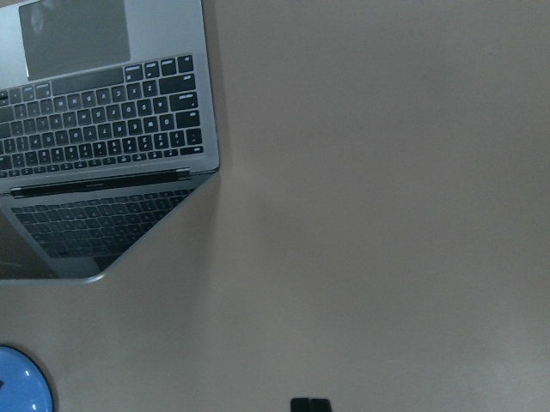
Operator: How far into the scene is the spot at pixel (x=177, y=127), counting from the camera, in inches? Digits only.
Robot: 16.1
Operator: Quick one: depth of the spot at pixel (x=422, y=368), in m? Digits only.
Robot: 0.380
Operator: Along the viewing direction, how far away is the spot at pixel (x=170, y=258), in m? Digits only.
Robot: 0.437
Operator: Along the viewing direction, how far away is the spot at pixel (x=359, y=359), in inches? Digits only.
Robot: 15.5
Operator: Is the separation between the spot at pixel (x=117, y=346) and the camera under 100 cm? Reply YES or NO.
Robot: YES.
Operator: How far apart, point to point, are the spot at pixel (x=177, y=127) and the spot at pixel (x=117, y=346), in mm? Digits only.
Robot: 266
